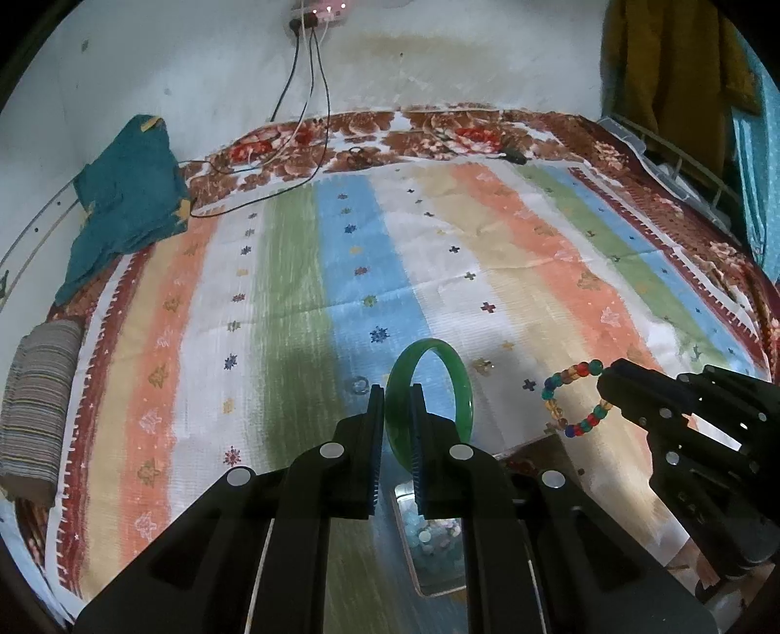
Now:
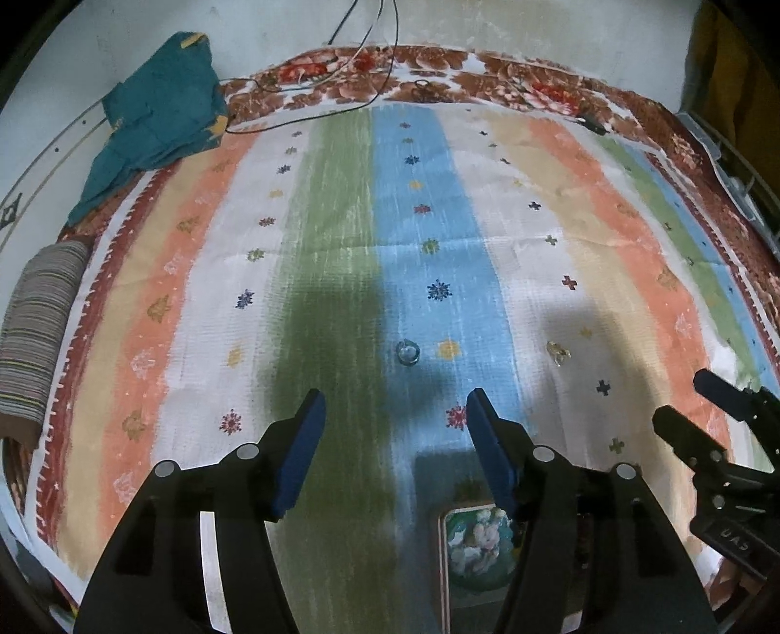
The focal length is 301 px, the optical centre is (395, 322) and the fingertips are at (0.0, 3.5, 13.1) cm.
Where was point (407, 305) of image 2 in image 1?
[355, 350]
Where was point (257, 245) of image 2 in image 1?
[234, 317]
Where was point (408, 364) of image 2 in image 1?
[361, 394]
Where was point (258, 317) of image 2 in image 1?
[242, 374]
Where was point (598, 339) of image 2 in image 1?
[521, 348]
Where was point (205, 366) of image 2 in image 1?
[205, 417]
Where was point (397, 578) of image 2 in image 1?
[378, 562]
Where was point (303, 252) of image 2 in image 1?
[271, 319]
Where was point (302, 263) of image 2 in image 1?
[271, 328]
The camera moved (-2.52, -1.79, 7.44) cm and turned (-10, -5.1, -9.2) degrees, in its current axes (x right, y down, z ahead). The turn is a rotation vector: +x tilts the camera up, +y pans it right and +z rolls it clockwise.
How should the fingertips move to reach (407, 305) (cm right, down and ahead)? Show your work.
Match in image 1: (355, 350)
Lens distortion: small
Without the rotation = (355, 350) rotated by (10, 5.1, 9.2) degrees = (382, 293)
Disparity in x = 382 - 407 = -25 px
Pixels from centre = 382 - 395 = -13 px
Depth = (focal length · move right - pixels from centre · move ahead) / disparity = (301 · (-2.52) - (-13) · 7.44) / (-25) = (-758.52 - (-96.72)) / (-25) = -661.8 / (-25) = 26.5 cm
Right of the camera = (x - centre x) · depth / focal length = (407 - 395) · 26.5 / 301 = 1.1 cm
Down from the camera = (y - centre y) · depth / focal length = (305 - 322) · 26.5 / 301 = -1.5 cm
From the fingertips = (right, down, depth) - fingertips = (1.1, -1.5, 26.5) - (0.0, 3.5, 13.1) = (1.1, -5.0, 13.4) cm
Would closing now pinch that exact spot? no
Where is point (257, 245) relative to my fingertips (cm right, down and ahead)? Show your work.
Match in image 1: (234, 317)
Lens distortion: too large to triangulate
Depth by eye ≈ 30.4 cm
Right of the camera ≈ -15.5 cm
Down from the camera ≈ -8.7 cm
From the fingertips = (right, down, depth) - fingertips = (-15.5, -8.7, 30.4) - (0.0, 3.5, 13.1) = (-15.5, -12.2, 17.3) cm
Would closing now pinch that exact spot? no
